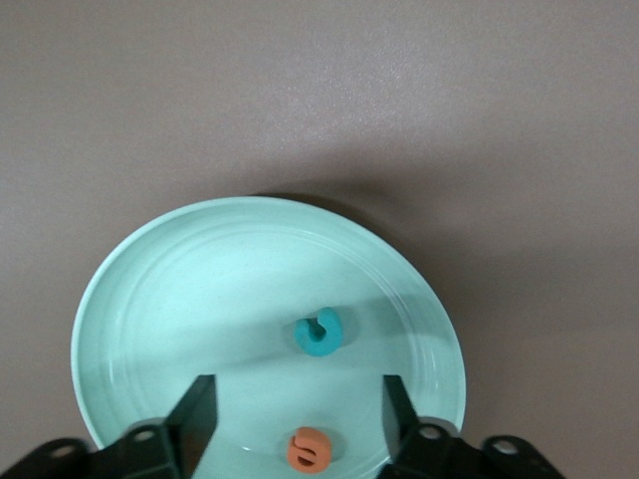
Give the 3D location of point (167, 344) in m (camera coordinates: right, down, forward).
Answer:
(-0.083, 0.057, 0.211)

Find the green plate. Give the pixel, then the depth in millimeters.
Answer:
(130,300), 201 millimeters

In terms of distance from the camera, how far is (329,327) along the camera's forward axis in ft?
0.642

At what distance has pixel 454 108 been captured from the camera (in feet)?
0.572

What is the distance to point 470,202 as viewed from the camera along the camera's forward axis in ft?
0.600

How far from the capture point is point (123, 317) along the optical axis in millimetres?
202

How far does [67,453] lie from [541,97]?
0.700 ft

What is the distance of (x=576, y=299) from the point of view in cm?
18.9

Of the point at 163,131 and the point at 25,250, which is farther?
the point at 25,250

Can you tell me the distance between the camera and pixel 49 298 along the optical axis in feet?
0.717

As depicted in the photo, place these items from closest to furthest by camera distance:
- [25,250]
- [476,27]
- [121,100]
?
[476,27]
[121,100]
[25,250]

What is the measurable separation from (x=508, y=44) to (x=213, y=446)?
0.840 feet

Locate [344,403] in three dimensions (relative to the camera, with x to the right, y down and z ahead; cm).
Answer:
(1.3, 9.0, 21.1)

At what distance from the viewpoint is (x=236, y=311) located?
20.4 centimetres

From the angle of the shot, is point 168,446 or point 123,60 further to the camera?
point 123,60

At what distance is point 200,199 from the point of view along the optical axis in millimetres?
196

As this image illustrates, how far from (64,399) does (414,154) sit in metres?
0.246

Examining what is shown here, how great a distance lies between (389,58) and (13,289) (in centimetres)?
23.6
